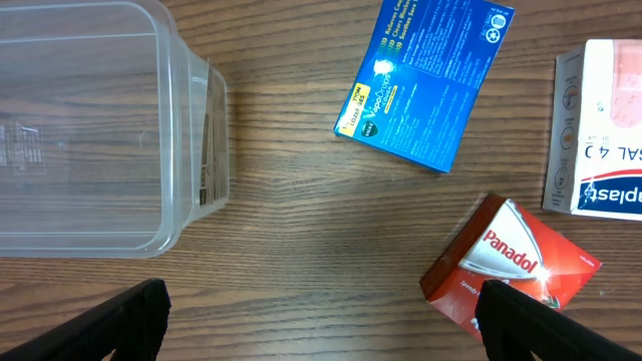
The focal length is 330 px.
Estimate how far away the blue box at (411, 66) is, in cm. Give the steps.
Physical size ≈ 7.6 cm
Edge pixels: (369, 50), (478, 92)
Size in the image = √((478 − 369)² + (92 − 50)²) = 117 px
Depth = focal length × physical size ÷ size in the image = 330 × 7.6 ÷ 117 = 21.4 cm
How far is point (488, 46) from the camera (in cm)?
20.7
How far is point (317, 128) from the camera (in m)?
0.252
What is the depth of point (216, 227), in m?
0.266
